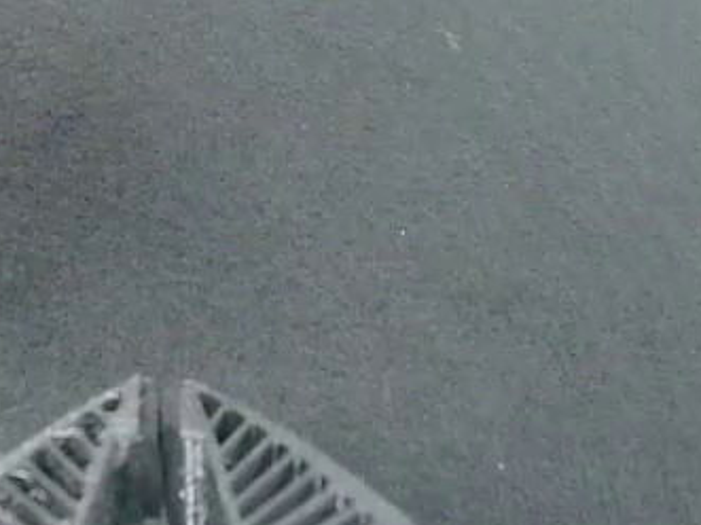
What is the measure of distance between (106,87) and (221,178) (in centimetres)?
3.9

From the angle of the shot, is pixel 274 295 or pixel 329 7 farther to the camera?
pixel 329 7

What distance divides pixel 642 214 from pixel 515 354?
6.2 cm

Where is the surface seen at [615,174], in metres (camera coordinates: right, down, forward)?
(0.070, -0.024, 0.269)

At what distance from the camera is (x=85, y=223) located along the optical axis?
0.215 metres

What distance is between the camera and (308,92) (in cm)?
25.7

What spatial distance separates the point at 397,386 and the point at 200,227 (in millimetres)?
58

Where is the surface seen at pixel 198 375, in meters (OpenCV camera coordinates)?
(-0.032, 0.024, 0.202)

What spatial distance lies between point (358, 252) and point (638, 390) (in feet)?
0.231

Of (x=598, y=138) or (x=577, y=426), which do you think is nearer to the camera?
(x=577, y=426)

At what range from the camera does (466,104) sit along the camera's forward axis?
0.885 ft

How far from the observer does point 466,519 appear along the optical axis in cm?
20.2

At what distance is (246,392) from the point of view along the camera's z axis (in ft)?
0.667

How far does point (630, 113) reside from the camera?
0.284 metres

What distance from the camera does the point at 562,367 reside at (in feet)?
0.753

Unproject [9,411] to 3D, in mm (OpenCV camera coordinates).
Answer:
(-68, 30, 187)

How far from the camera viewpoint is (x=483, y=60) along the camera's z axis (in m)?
0.282

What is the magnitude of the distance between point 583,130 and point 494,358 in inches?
3.27

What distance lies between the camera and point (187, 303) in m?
0.211

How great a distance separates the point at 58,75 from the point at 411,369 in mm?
115
